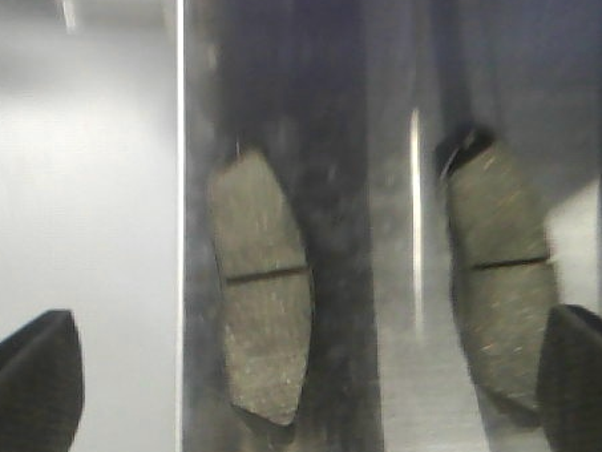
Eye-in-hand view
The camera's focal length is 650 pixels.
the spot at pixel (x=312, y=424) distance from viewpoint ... 0.25 m
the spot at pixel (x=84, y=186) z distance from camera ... 1.04 m
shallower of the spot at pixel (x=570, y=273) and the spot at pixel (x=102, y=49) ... the spot at pixel (x=570, y=273)
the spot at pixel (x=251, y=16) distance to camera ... 0.27 m
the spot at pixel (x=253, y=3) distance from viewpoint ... 0.27 m
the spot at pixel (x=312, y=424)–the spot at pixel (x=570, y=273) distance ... 0.12 m
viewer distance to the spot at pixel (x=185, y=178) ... 0.27 m
